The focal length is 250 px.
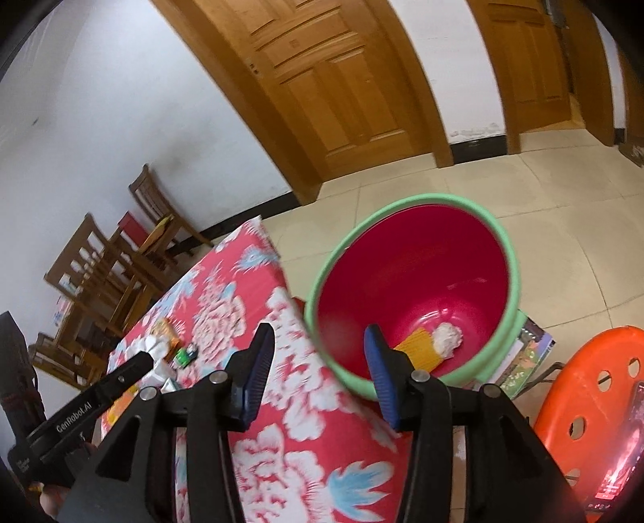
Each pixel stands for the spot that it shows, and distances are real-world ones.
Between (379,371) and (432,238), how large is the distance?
0.29 m

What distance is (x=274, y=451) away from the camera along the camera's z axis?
0.550ft

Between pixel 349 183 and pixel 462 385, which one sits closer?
pixel 462 385

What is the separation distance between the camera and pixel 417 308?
44.4 cm

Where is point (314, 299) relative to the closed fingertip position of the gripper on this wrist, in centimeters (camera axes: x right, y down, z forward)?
(-0.8, 0.4, 17.3)

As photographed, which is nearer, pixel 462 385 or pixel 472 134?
pixel 462 385

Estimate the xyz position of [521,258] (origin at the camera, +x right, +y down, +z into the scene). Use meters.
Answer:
(0.709, -0.030, 0.659)

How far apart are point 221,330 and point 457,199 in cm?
34.2

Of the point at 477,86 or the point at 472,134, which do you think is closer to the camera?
the point at 477,86

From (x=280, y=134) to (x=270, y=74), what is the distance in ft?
1.31

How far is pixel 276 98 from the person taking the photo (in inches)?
48.51

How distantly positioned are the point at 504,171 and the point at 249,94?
1424 mm

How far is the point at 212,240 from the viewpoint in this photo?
2.04m

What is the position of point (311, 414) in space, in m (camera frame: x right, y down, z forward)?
(-0.007, 0.123, 0.180)

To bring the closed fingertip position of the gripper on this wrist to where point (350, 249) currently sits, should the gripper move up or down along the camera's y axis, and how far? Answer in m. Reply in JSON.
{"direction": "up", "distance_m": 0.061}

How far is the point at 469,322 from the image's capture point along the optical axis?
37.7 centimetres

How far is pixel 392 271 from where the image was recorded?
383 millimetres

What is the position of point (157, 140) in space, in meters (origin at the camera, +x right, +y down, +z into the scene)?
(-1.154, -0.895, 1.300)

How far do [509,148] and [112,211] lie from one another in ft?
11.30

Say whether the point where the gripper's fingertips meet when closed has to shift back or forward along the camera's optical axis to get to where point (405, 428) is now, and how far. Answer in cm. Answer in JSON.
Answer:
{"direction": "back", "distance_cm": 6.5}

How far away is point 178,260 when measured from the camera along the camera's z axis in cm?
219.1

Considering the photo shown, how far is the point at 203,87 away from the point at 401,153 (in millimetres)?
1255

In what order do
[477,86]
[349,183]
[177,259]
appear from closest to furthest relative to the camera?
1. [477,86]
2. [349,183]
3. [177,259]

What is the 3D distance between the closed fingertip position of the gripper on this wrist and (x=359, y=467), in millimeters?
111

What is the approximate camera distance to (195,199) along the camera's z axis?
1.71m

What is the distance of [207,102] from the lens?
3.564 feet

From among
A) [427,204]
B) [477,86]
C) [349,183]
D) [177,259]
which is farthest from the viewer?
[177,259]
